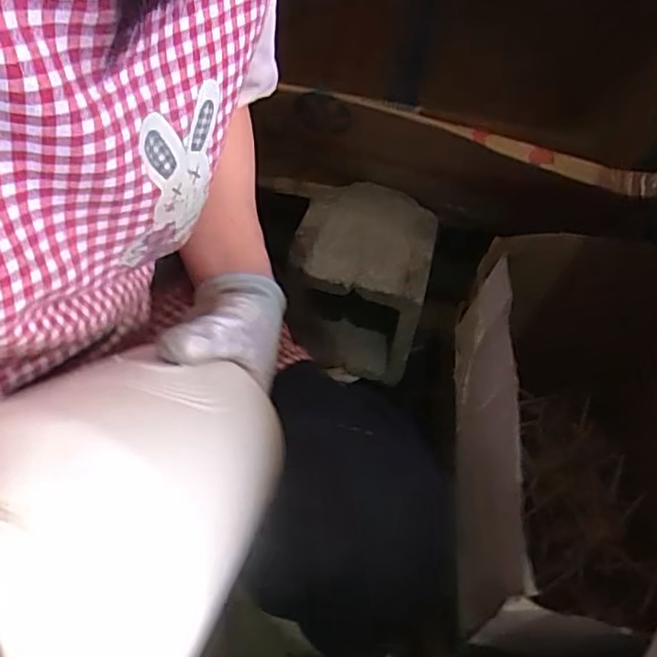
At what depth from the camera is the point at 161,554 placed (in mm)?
235

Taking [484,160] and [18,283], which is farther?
[484,160]

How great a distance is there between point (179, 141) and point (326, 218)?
622 mm

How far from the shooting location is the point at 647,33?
784mm

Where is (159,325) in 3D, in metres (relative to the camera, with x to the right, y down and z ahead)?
(-0.123, -0.002, 0.464)

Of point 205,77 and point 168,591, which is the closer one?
point 168,591

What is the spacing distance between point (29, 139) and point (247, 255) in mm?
248

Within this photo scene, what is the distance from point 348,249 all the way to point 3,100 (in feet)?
2.261

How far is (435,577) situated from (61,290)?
726 millimetres

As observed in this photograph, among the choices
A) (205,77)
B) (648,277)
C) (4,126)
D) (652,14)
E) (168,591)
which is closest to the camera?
(4,126)

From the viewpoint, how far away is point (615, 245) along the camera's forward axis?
36.00 inches

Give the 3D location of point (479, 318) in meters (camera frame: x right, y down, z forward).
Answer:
(0.169, -0.011, 0.716)

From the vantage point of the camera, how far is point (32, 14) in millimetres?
196

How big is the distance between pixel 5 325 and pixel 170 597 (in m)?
0.122

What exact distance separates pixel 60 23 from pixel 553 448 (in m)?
0.800

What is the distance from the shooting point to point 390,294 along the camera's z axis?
2.754 feet

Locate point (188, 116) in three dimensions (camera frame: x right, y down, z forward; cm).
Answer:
(-6.2, -9.3, 28.1)

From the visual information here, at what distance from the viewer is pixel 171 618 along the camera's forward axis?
230mm

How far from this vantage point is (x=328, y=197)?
0.912 m

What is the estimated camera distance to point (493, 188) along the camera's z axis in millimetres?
893

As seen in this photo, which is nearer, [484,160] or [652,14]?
[652,14]

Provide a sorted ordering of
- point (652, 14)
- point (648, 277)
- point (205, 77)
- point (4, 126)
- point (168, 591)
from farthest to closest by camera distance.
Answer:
point (648, 277)
point (652, 14)
point (205, 77)
point (168, 591)
point (4, 126)

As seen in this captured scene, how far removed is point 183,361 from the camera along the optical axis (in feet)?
1.097
